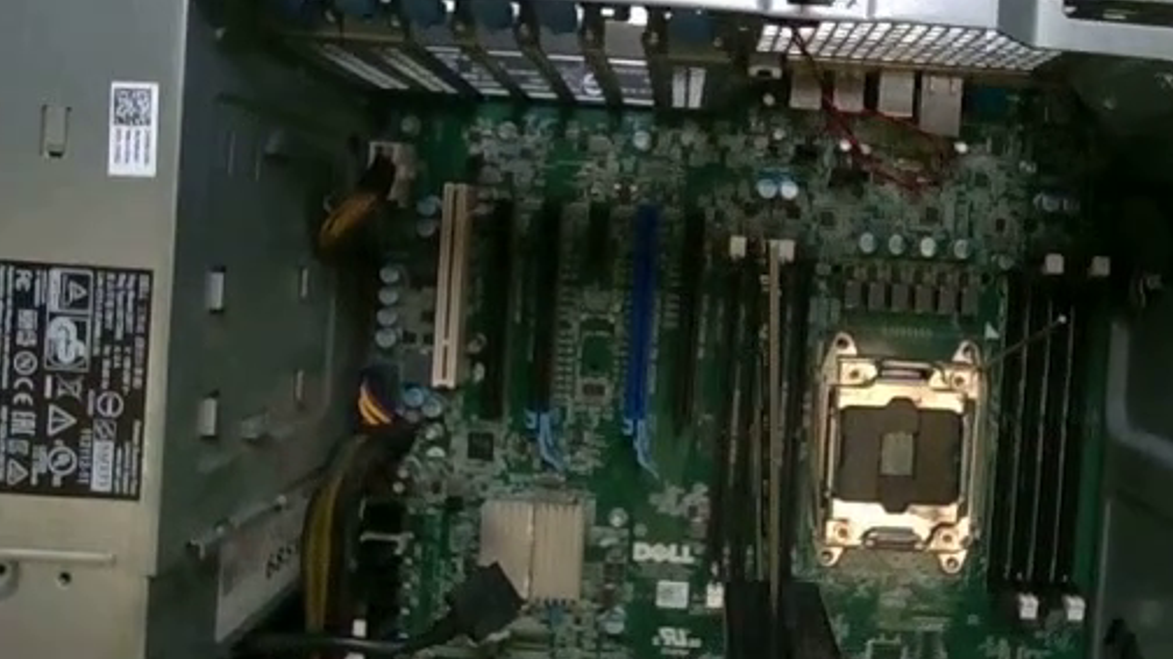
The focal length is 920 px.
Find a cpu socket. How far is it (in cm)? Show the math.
Pixel: (897, 455)
Endpoints: (890, 549), (901, 361)
Size in pixels = sqrt((901 - 890)^2 + (549 - 361)^2) = 188 px
Physical size: about 8.3 cm
Depth = focal length * physical size / size in pixels = 920 * 8.3 / 188 = 40.6 cm
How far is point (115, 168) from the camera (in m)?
0.248
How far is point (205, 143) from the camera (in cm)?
26.3
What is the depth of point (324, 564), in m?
0.318
